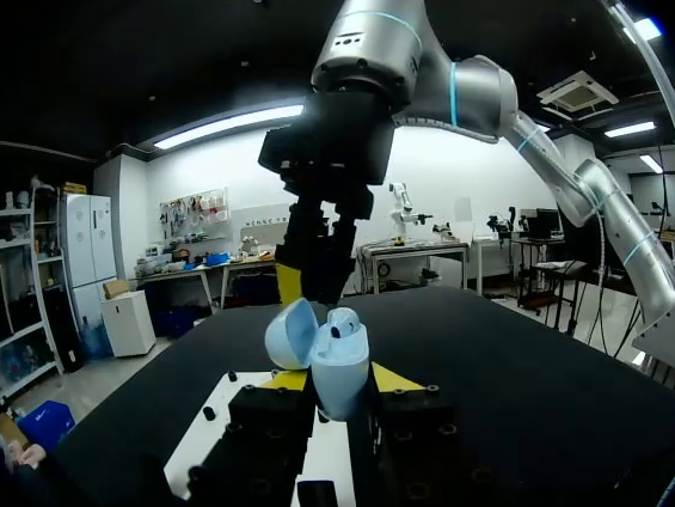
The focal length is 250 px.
Q: How much farther from the camera is the spot at (448,145) than the spot at (557,267)?
A: 2.26 metres
Q: How far does the spot at (448,145) sit from the spot at (422,251)?
A: 1.81 metres
Q: How far apart, point to point, are the spot at (405,386) and the spot at (433,185)?
A: 3.28 metres
Q: i need the depth for the spot at (405,386)
A: 0.08 metres
